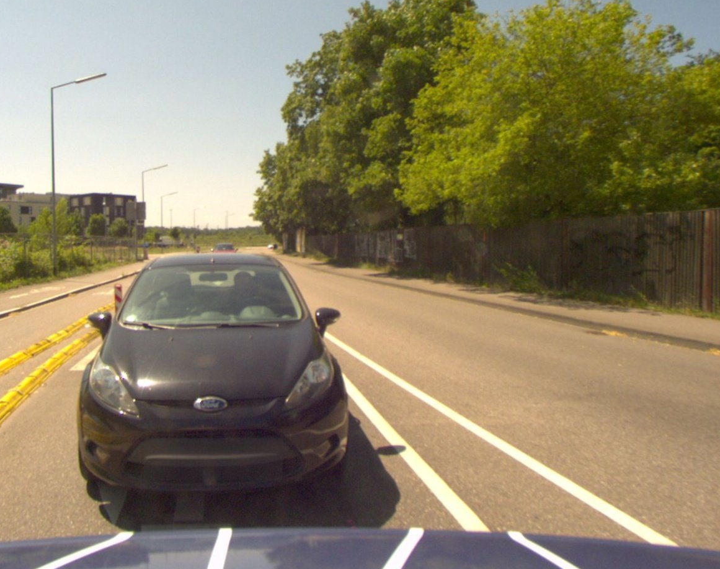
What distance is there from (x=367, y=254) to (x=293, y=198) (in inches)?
274

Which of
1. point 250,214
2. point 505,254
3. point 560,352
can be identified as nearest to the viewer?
point 560,352

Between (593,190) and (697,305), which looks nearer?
(697,305)

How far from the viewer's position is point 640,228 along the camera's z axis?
1432 cm

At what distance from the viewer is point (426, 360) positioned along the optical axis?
8456 millimetres

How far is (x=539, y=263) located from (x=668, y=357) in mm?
7869

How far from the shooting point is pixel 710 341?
10.8 m

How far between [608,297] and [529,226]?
3492 millimetres

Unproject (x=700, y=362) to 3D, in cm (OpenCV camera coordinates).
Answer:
(465, 106, 965)

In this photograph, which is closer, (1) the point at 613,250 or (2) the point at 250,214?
(1) the point at 613,250

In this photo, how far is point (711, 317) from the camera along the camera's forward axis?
12610mm

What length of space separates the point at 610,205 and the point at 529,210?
200 cm

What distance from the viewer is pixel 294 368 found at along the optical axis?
3.63 meters

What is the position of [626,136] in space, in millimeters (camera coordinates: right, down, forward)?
(6132, -3672, 15505)

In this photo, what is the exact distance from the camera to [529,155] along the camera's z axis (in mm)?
16557

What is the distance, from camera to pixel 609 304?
14640mm

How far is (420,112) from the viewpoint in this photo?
64.3ft

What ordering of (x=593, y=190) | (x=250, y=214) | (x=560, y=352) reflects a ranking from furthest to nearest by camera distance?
(x=250, y=214) → (x=593, y=190) → (x=560, y=352)

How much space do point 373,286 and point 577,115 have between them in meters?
8.82

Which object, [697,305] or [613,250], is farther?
[613,250]

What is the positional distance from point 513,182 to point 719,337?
6.32 metres

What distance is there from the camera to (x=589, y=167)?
1541cm

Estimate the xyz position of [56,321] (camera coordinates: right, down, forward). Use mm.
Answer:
(-6736, 863, 11381)
